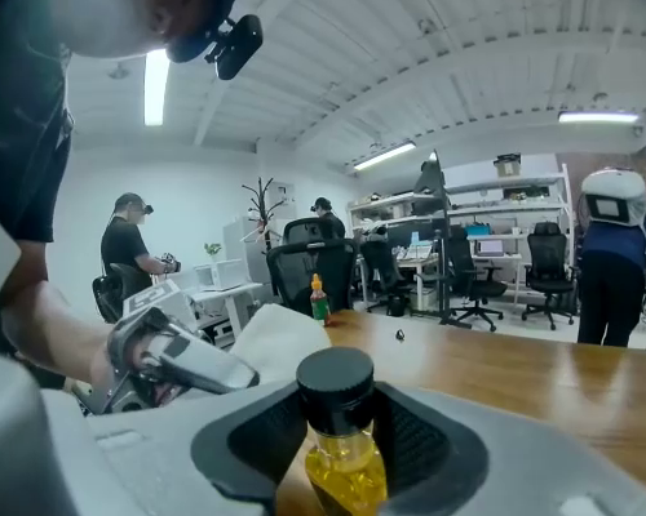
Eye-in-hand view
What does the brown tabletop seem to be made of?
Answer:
Glossy wood or wood laminate
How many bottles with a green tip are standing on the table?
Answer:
Just one
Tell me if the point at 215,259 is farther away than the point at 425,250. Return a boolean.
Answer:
False
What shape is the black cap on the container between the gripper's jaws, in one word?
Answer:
Cylindrical
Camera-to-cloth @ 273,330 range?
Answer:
Approx. 0.15 meters.
